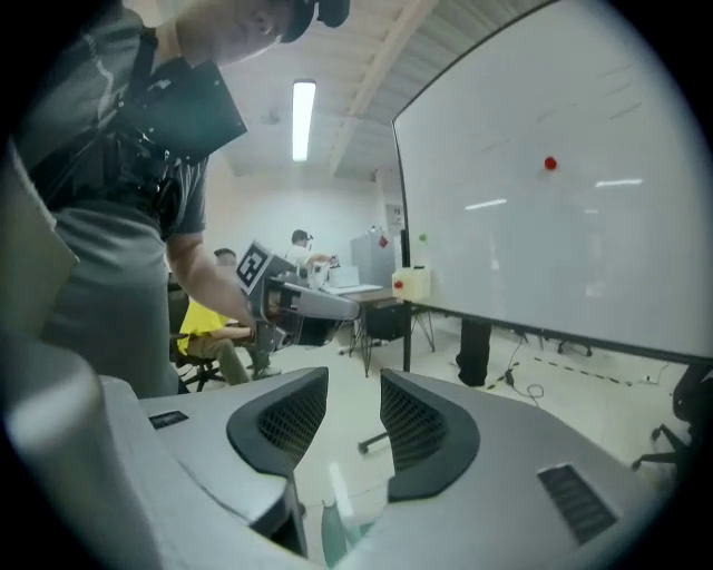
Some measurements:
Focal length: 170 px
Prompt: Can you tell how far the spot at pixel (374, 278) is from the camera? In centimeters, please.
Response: 299.0

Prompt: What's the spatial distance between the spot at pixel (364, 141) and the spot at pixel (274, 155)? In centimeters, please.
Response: 174.8

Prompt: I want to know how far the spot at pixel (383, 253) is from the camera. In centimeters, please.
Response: 307.2

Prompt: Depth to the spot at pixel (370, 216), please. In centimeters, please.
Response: 373.6

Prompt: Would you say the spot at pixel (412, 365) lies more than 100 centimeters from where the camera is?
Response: yes

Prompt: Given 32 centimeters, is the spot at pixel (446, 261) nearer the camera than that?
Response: no

